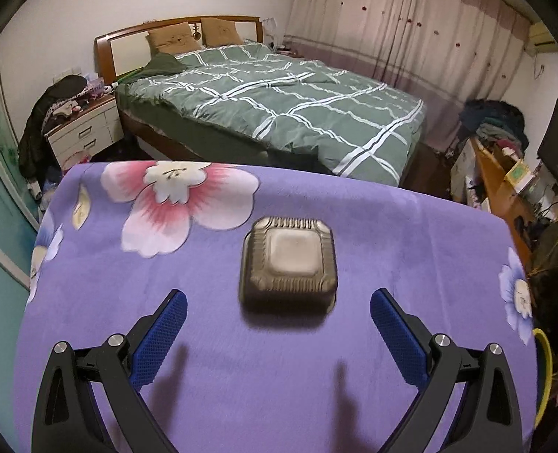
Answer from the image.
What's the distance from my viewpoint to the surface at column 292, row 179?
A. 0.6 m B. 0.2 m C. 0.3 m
B.
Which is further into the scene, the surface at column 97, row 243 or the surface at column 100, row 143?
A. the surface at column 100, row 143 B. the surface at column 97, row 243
A.
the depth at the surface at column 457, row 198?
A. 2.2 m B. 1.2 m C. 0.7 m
B.
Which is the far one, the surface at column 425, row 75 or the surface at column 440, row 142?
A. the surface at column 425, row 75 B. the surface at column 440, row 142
B.
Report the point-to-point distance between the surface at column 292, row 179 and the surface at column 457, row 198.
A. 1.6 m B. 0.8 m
A.
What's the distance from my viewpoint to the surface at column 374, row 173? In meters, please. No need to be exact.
0.5 m
